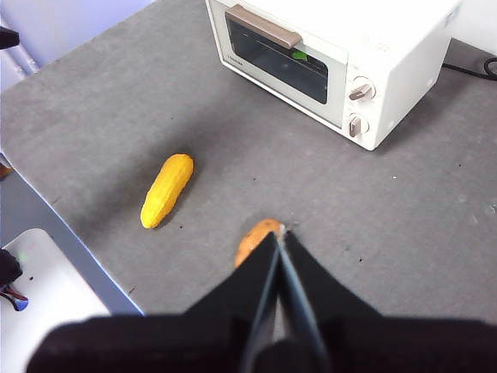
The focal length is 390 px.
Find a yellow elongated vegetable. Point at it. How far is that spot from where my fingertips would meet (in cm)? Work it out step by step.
Where the fingertips would meet: pixel (280, 240), depth ≈ 13.4 cm
Yellow elongated vegetable: pixel (176, 171), depth ≈ 61.7 cm
Ahead = object depth - fingertip depth = 61.7 - 13.4 = 48.3 cm
Right of the fingertips ≈ -16.7 cm
Down from the fingertips ≈ -1.6 cm
Straight-line distance = √(ahead² + right² + down²) = √(48.3² + (-16.7)² + (-1.6)²) = 51.1 cm
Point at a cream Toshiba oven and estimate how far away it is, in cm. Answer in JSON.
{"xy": [345, 39], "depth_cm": 52.5}
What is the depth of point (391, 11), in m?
0.553
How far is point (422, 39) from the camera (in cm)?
52.7
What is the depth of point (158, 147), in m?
0.695
